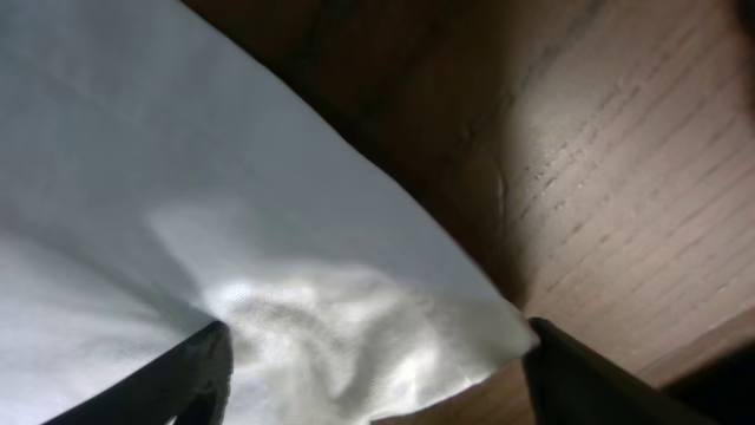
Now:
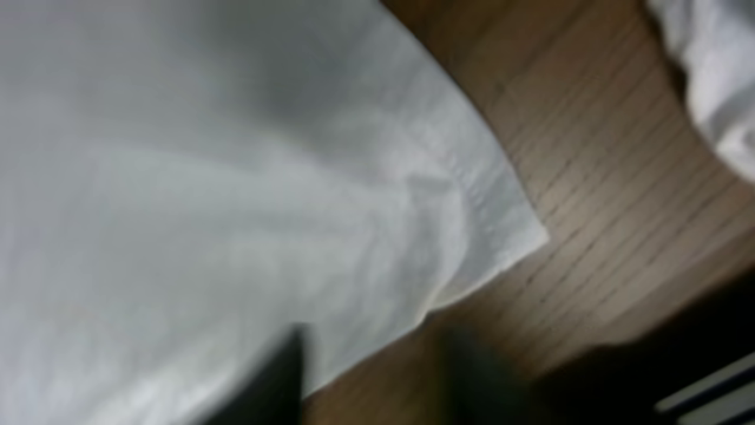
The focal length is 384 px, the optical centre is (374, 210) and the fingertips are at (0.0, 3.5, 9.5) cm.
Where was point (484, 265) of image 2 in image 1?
[449, 380]
